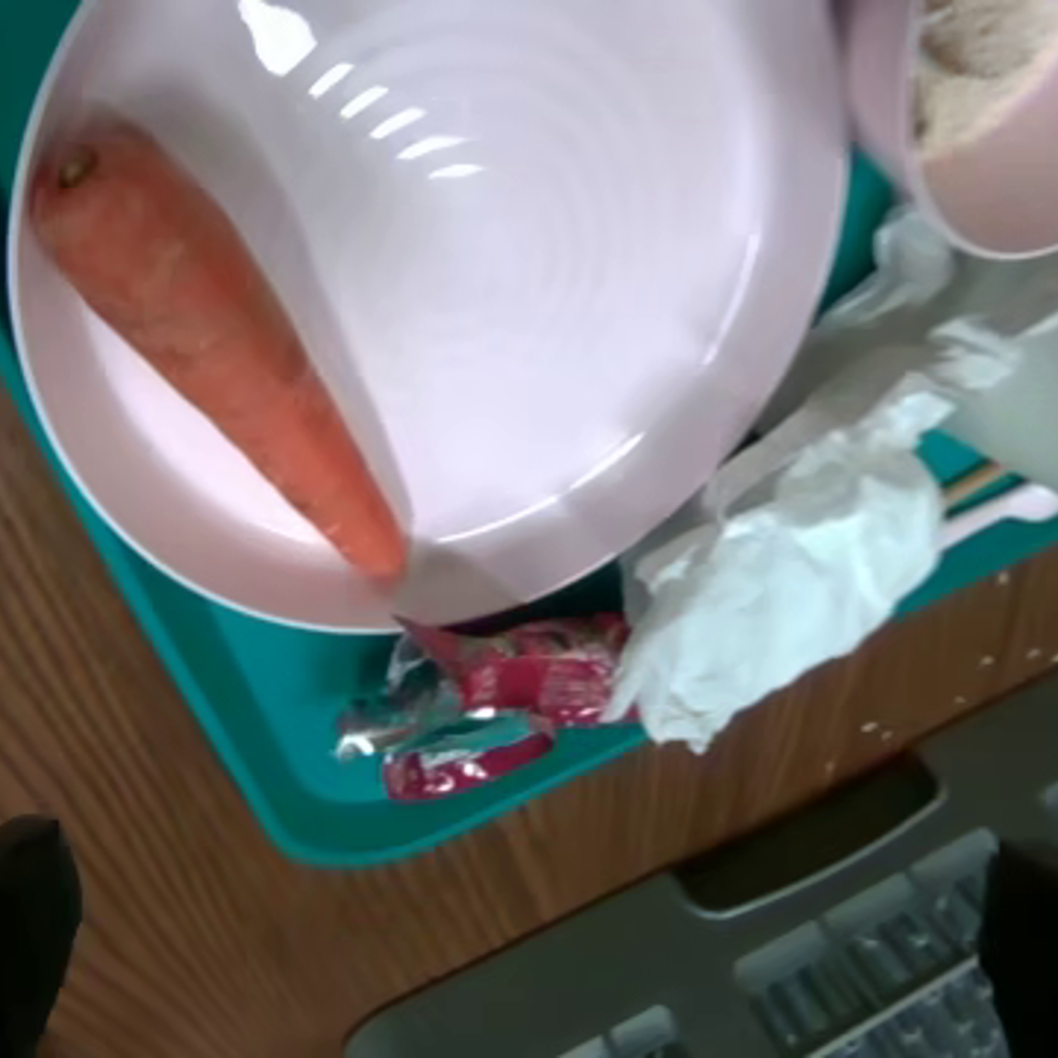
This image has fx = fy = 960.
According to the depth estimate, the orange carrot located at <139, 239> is 0.157 metres from the camera.
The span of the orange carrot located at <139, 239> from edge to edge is 0.025 metres.
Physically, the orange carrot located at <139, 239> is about 0.089 metres in length.
